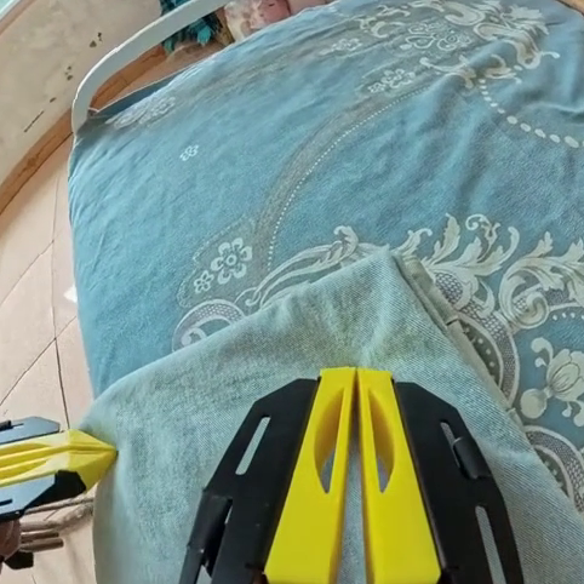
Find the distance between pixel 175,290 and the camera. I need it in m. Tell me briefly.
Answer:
Roughly 0.310 m from the viewpoint.
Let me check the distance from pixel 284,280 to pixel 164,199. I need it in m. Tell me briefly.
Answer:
Close to 0.194 m.
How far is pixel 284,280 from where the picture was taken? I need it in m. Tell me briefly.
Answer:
Roughly 0.274 m.
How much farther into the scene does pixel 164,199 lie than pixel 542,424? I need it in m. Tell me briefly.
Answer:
It's 0.205 m deeper.
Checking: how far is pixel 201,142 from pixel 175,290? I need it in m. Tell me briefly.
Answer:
About 0.196 m apart.
